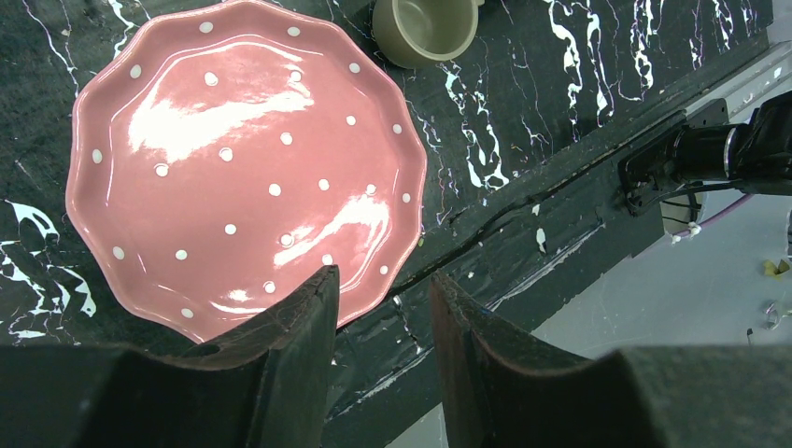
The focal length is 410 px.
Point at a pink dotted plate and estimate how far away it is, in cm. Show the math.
Pixel: (246, 175)
Edges: (67, 188), (422, 147)
Apparent size = sqrt((422 - 67)^2 + (188 - 147)^2) = 357 px
Physical size ≈ 19.5 cm
Distance = focal length * physical size / apparent size = 410 * 19.5 / 357 = 22.4 cm
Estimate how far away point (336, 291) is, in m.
0.140
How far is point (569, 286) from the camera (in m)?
0.433
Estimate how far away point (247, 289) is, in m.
0.239
